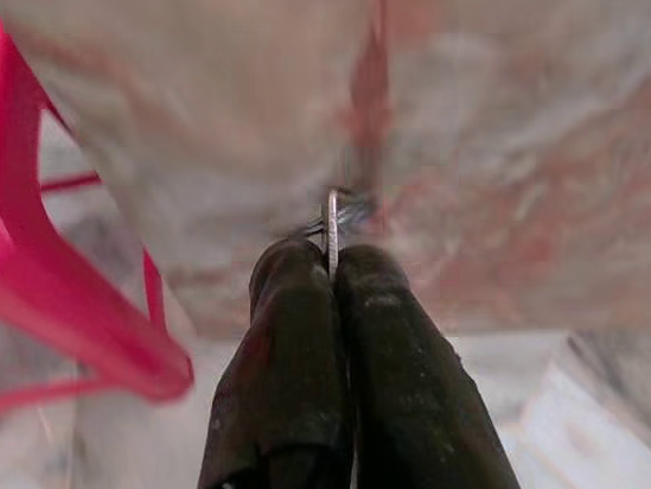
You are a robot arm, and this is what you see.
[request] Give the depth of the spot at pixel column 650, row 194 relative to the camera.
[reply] About 28.1cm.
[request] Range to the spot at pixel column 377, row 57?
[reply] Its depth is about 18.7cm.
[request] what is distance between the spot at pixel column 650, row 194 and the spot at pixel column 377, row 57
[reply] ~19.7cm
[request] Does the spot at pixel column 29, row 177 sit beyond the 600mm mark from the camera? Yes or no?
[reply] no
